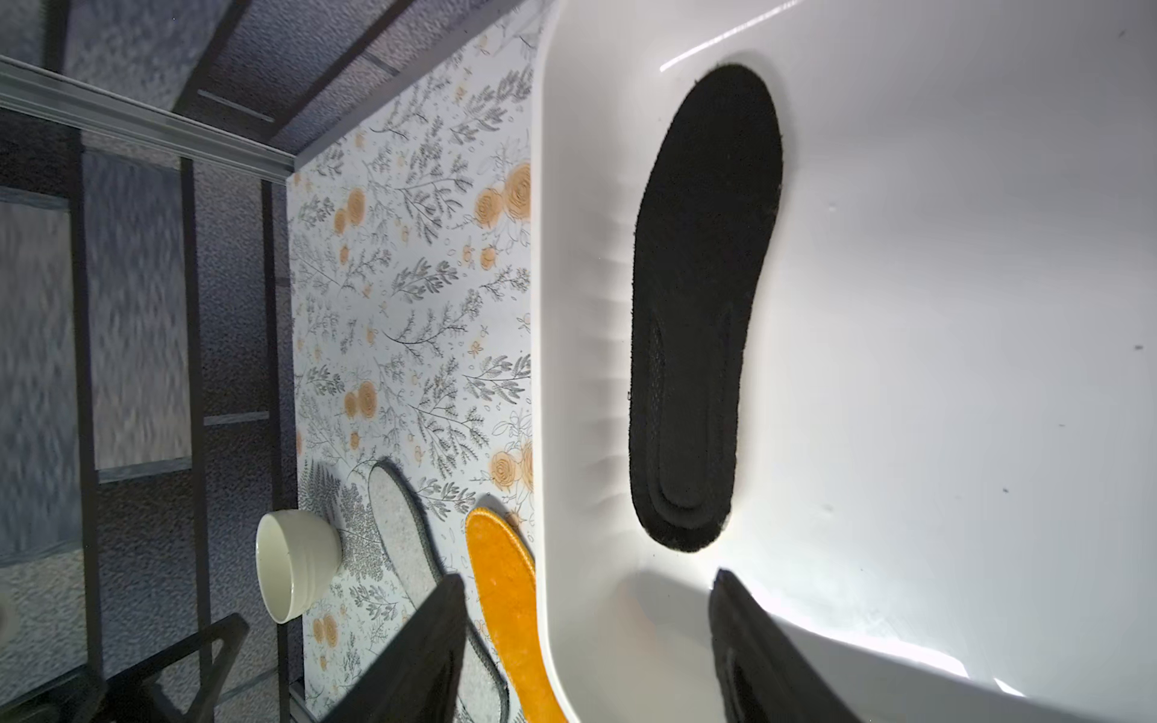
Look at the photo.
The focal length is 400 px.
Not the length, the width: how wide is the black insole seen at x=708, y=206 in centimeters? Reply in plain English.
In reality, the black insole seen at x=708, y=206 is 6.6 centimetres wide.
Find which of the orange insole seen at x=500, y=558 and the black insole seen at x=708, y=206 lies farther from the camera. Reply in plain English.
Of the orange insole seen at x=500, y=558 and the black insole seen at x=708, y=206, the camera is farther from the orange insole.
